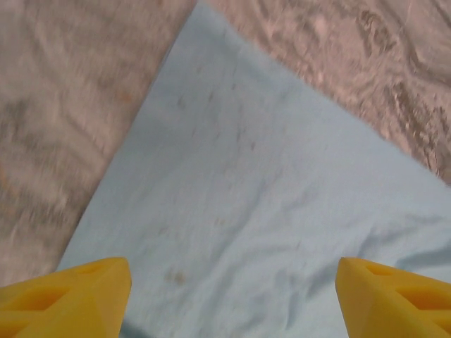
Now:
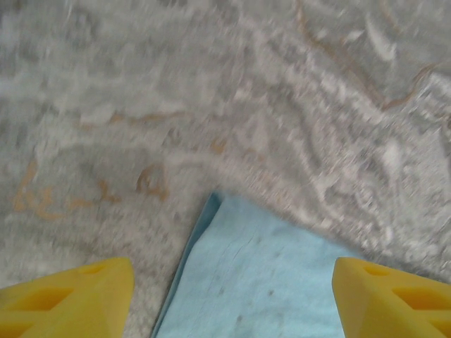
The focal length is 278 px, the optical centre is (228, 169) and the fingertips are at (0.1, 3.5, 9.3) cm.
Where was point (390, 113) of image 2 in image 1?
out of view
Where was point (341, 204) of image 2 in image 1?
[284, 46]
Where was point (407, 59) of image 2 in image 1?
out of view
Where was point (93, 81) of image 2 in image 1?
out of view
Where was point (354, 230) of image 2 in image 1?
[294, 67]
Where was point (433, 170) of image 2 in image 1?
[351, 45]
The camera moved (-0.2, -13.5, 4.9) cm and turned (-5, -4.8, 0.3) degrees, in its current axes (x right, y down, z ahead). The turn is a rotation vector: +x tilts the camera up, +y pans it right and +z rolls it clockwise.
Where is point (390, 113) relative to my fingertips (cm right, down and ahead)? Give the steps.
Same point in image 1: out of view, so can't triangulate
Depth by eye ~ 16.7 cm
Right of the camera = (x - centre x) * depth / focal length = (390 - 228) * 16.7 / 278 = 9.7 cm
Down from the camera = (y - centre y) * depth / focal length = (113 - 169) * 16.7 / 278 = -3.4 cm
From the fingertips = (right, down, depth) - fingertips = (9.7, -3.4, 16.7) - (0.1, 3.5, 9.3) = (9.6, -6.9, 7.4) cm
Between the fingers? no
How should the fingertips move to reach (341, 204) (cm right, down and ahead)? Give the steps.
Same point in image 1: (284, 46)
Lens distortion: small
Without the rotation = (284, 46) rotated by (5, 4.8, -0.3) degrees = (311, 12)
Parallax in y = 12 - 204 = -192 px
Pixels from centre = 12 - 169 = -157 px
Depth = (focal length * move down - pixels from centre * move ahead) / parallax = (278 * (-13.5) - (-157) * 4.9) / (-192) = (-3753 - (-769.3)) / (-192) = -2983.7 / (-192) = 15.5 cm
Right of the camera = (x - centre x) * depth / focal length = (341 - 228) * 15.5 / 278 = 6.3 cm
Down from the camera = (y - centre y) * depth / focal length = (204 - 169) * 15.5 / 278 = 2.0 cm
From the fingertips = (right, down, depth) - fingertips = (6.3, 2.0, 15.5) - (0.1, 3.5, 9.3) = (6.2, -1.5, 6.2) cm
Between the fingers? no
